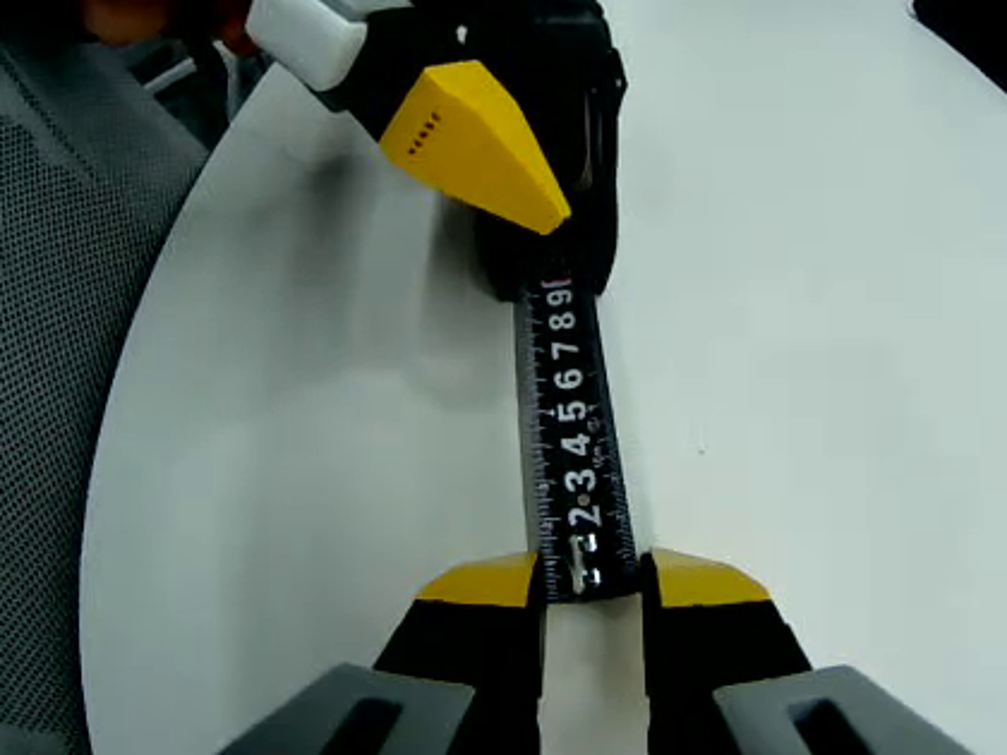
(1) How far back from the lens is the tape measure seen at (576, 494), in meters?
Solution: 0.121
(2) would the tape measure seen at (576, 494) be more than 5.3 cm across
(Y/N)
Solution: N.
